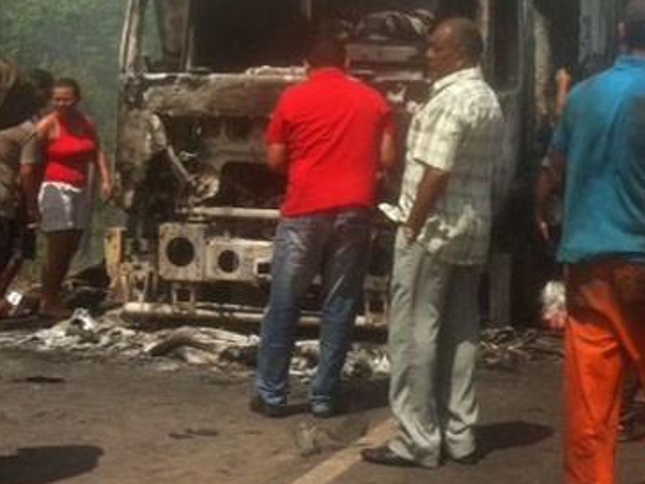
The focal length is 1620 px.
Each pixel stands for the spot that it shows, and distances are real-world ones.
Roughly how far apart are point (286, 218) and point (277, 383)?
854mm

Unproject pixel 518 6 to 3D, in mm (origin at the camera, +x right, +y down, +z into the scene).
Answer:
(1338, -1612, 10994)

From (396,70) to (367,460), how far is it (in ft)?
12.4

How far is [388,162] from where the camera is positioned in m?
8.57

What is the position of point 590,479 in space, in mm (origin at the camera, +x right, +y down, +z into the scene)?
(938, 831, 5629)

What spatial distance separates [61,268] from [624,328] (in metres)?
6.85

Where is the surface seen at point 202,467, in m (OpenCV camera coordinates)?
(-0.53, 1.00, 7.25)

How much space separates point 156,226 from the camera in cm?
1080

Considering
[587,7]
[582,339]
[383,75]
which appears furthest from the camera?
[587,7]

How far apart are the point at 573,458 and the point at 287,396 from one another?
123 inches

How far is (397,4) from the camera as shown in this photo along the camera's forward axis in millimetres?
11040

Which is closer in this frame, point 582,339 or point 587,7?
point 582,339

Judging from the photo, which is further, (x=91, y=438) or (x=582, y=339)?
(x=91, y=438)

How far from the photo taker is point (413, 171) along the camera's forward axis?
7.13 metres

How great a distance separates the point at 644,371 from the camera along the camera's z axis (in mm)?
5686

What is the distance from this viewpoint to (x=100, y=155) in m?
12.2

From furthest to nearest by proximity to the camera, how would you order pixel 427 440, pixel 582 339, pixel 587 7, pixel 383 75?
pixel 587 7
pixel 383 75
pixel 427 440
pixel 582 339

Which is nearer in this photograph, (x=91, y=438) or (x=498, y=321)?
(x=91, y=438)

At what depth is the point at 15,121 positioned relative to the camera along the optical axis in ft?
21.7

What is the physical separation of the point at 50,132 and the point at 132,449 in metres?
4.58

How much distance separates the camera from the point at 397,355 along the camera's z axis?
718 centimetres

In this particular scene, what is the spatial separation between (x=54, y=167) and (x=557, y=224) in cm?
364

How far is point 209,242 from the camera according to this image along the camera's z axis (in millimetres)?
10593
